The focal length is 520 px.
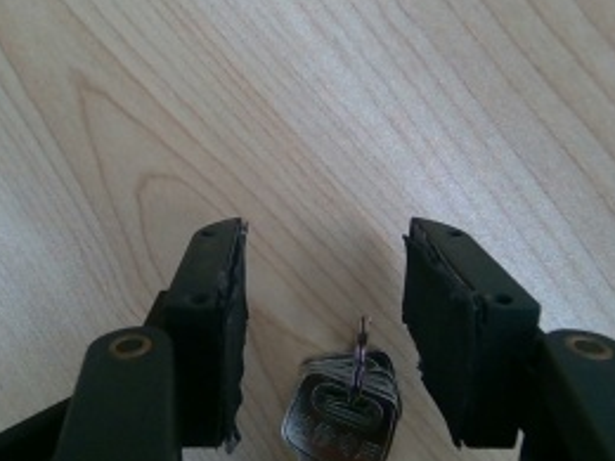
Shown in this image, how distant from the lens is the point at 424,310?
9.1 centimetres

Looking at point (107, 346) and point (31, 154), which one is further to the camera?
point (31, 154)

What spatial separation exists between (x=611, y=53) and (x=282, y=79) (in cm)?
8.0

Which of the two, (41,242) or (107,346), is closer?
(107,346)

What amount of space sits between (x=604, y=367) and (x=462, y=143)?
2.88 inches

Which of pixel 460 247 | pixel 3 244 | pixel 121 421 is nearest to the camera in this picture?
pixel 121 421

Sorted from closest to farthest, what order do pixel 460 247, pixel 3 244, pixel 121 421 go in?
pixel 121 421 < pixel 460 247 < pixel 3 244

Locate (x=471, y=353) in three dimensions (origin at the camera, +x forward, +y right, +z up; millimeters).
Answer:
(73, 23, -17)

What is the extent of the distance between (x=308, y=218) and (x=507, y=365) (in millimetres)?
64

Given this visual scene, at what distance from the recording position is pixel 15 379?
0.124m

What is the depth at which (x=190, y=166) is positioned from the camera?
12.6 cm

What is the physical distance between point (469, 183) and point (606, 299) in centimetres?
4.3

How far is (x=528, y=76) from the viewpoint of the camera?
0.127 metres

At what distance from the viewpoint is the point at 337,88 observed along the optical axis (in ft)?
0.416

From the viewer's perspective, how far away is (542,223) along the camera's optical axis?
12.7cm

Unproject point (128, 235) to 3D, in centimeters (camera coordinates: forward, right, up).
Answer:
(12.5, -4.4, -0.1)

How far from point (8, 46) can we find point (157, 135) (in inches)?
1.77

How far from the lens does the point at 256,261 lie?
126 millimetres

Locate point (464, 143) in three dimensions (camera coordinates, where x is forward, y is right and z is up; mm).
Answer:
(127, 38, 21)

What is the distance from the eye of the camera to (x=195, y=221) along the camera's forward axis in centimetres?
12.6

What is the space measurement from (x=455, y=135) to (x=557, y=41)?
0.034m

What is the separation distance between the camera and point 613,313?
0.127 metres

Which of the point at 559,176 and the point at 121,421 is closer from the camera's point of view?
the point at 121,421
